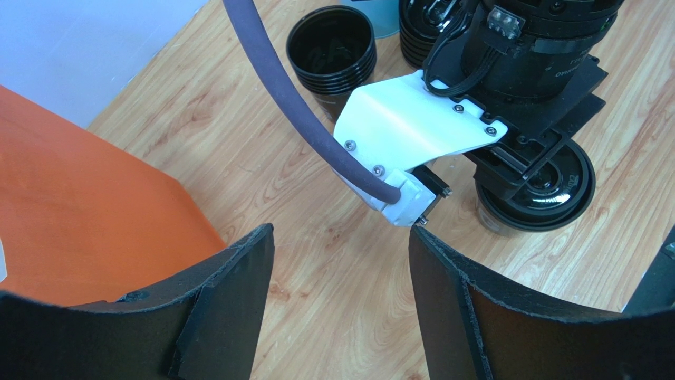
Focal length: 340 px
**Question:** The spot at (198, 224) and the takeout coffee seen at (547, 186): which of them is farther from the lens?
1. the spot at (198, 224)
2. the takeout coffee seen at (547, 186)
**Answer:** 1

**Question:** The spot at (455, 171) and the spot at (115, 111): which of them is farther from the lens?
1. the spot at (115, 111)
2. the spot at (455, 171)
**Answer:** 1

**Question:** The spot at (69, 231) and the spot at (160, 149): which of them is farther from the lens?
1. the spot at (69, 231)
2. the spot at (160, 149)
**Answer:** 2

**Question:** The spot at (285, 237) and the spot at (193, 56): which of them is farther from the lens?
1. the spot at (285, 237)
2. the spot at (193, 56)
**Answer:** 2

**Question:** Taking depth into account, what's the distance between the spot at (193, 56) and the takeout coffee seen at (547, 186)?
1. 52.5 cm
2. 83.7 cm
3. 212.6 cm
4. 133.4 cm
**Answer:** 1

